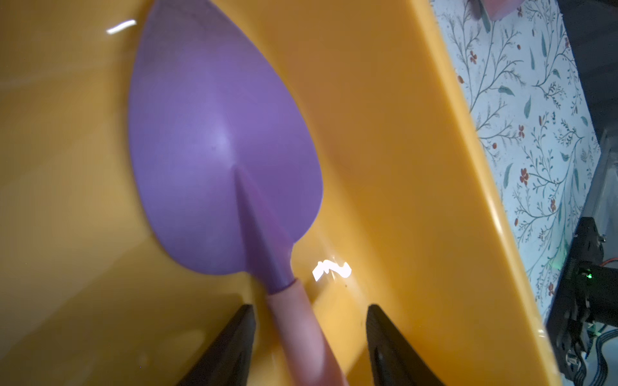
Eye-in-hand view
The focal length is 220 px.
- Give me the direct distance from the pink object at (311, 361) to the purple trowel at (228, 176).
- That's roughly 0.076 m.
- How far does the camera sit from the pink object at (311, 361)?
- Approximately 0.083 m.
